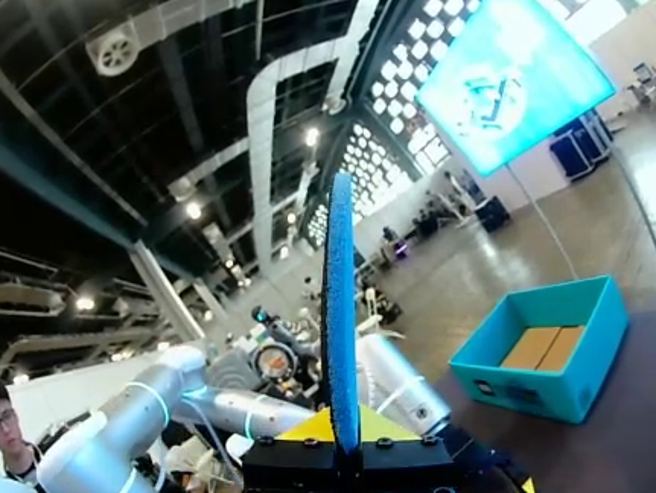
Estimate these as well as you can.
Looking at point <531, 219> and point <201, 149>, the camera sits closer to point <531, 219>.
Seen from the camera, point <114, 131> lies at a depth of 14.4 ft.
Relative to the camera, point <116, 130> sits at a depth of 14.4 ft.
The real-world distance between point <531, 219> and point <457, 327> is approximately 8.6 ft.
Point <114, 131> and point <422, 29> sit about 19.9 ft from each other.
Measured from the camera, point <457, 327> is 10.3 ft away.
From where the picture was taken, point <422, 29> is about 17.4 ft away.
